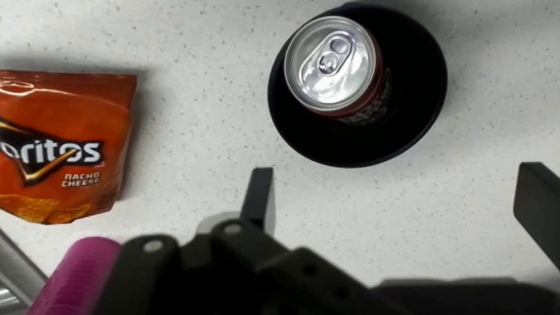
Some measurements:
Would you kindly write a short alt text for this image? A drink can in a black dish and a bag of Doritos on a speckled white surface, with a dark gripper in view.
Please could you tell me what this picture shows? It shows a close view, past a dark gripper, of a can in a round black dish, an orange-red Doritos bag and part of a pink object on a light speckled surface.
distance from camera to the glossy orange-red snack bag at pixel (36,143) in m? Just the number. 0.323
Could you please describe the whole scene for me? A bag of Doritos Nacho Cheese lies on a pale speckled surface, and a drink can with a silver top stands in a round black dish nearby. Dark gripper parts reach in from the bottom and right edges. Part of a bright pink object shows in the lower left corner.
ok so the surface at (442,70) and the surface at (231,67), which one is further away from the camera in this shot surface at (231,67)
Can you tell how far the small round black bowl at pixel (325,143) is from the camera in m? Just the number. 0.324
